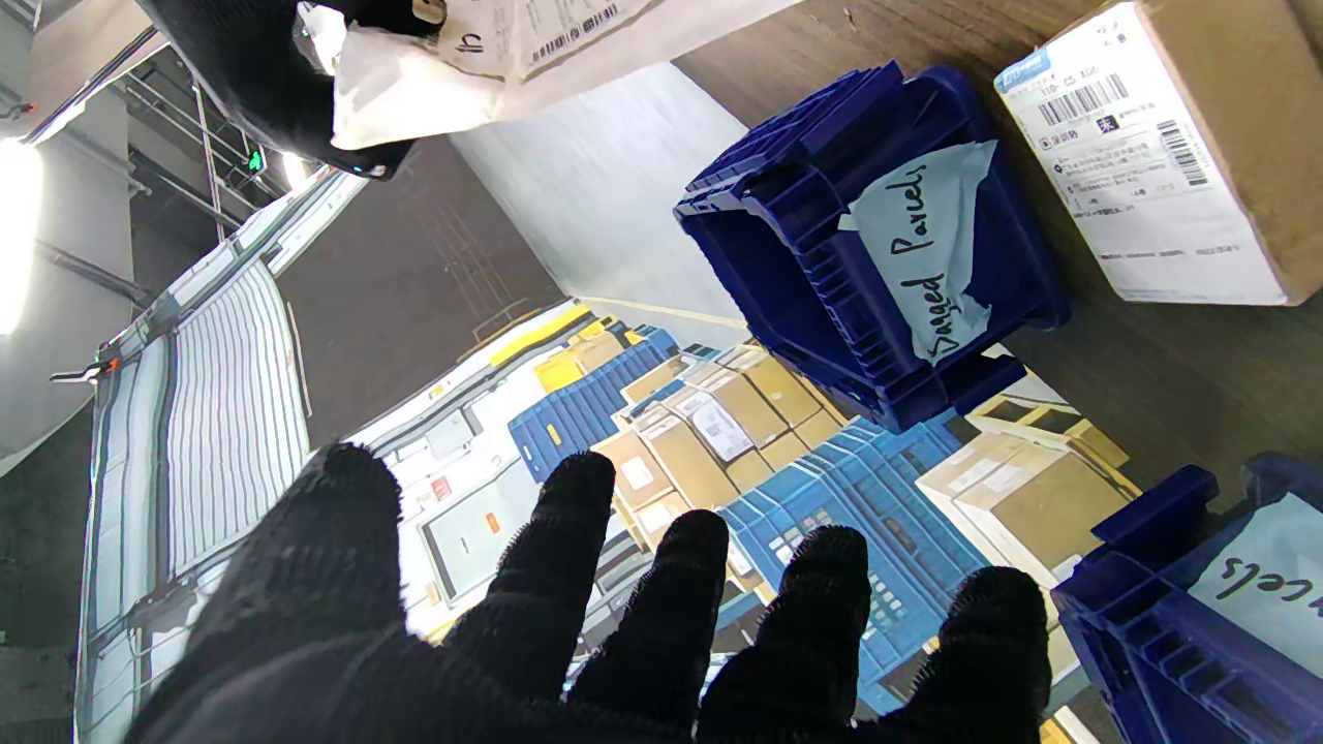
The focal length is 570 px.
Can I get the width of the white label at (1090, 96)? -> The width across the white label at (1090, 96) works out to 65mm.
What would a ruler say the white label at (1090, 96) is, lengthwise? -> The overall length of the white label at (1090, 96) works out to 125mm.
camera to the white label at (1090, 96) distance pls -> Relative to the camera, the white label at (1090, 96) sits at a depth of 223mm.
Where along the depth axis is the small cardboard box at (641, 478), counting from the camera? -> The range from the camera to the small cardboard box at (641, 478) is 591mm.
